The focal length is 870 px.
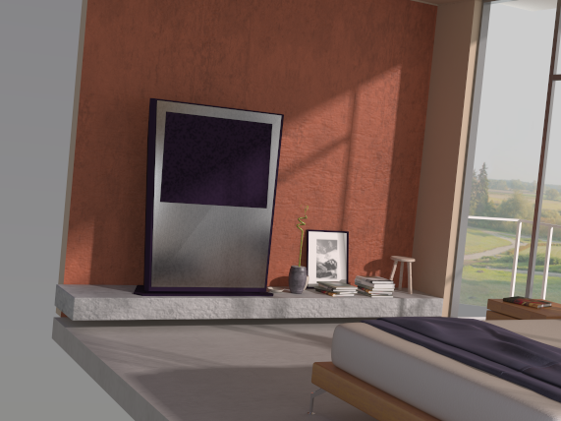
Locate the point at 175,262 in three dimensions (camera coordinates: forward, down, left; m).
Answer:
(7.18, 0.42, 0.86)

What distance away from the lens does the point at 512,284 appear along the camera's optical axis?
28.8 ft

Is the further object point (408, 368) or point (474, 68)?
point (474, 68)

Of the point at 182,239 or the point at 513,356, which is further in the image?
the point at 182,239

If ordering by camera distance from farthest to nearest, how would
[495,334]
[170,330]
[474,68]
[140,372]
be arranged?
1. [474,68]
2. [170,330]
3. [140,372]
4. [495,334]

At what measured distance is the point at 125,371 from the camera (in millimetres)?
5784

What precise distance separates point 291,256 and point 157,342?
1.94 metres

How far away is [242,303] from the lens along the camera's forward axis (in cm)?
738

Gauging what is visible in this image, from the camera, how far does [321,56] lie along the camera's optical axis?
26.7 feet

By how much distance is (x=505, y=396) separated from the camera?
3808 mm

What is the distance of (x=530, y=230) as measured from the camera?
965 inches

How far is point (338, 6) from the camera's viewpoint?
817 cm

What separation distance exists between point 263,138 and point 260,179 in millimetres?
356

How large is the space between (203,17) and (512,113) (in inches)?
725

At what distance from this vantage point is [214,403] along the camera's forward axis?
5228 millimetres

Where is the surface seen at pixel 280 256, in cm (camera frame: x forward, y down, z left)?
(816, 43, 0)

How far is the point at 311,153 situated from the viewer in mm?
8204

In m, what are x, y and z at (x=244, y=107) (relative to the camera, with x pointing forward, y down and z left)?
(7.84, -0.92, 0.32)

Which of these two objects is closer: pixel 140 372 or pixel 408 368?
pixel 408 368

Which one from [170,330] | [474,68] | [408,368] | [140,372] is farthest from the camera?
[474,68]

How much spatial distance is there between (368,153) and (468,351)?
4.16 metres

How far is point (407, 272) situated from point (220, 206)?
7.99 feet

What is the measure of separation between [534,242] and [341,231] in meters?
1.87
